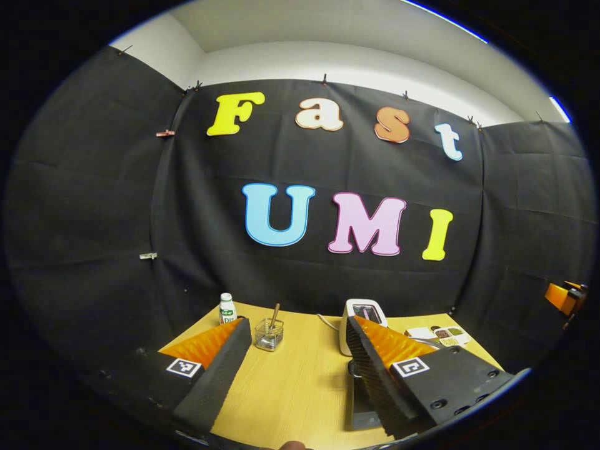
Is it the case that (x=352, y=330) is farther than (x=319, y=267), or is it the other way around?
(x=319, y=267)

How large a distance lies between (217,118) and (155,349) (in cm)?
152.9

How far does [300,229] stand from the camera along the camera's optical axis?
0.924m

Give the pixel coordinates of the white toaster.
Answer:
(346, 335)

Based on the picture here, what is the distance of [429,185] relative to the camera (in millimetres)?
872

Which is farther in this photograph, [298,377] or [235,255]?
[235,255]

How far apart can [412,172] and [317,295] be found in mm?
854

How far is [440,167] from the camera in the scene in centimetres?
86.0

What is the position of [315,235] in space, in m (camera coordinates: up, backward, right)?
(-0.054, -0.925, 0.071)

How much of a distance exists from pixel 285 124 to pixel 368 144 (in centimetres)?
43.0

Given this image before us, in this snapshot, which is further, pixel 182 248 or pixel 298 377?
pixel 182 248

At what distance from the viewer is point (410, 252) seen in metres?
0.898

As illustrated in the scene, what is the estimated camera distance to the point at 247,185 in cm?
92.2

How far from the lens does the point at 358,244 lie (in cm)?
91.4

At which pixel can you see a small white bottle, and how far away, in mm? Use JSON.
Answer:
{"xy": [227, 309], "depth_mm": 600}

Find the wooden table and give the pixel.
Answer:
(299,381)

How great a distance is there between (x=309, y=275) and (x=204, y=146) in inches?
36.87

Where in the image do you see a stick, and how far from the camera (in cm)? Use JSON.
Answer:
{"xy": [275, 314], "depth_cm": 65.3}

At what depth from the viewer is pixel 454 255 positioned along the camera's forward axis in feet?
2.892

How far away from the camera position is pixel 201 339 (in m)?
0.097

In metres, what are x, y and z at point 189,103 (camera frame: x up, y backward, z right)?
(0.866, -0.881, -0.687)
